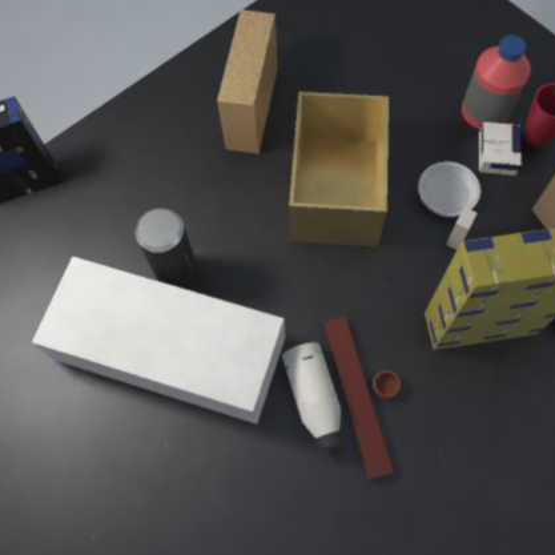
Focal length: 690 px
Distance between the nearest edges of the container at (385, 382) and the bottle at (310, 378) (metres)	0.046 metres
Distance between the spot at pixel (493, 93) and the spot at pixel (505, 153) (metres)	0.080 metres
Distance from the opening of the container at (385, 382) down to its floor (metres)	0.012 metres
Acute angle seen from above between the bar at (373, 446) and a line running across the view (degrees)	76°
